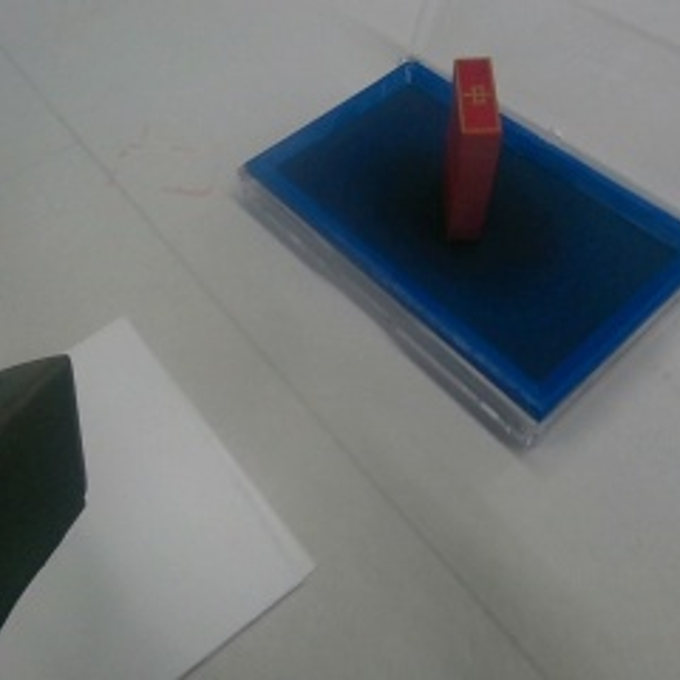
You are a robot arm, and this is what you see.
<question>What's the camera's distance to the small red block seen at <471, 145> in metres?</question>
<answer>0.161 m</answer>
<question>I'd like to know the width of the small red block seen at <471, 145>. I need it in metres.</question>
<answer>0.013 m</answer>
<question>how long is the small red block seen at <471, 145> actually, not in the image
I need it in metres.</question>
<answer>0.051 m</answer>
<question>How much is the distance from the small red block seen at <471, 145> to the blue tray seen at <534, 298> in metres?</question>
<answer>0.049 m</answer>
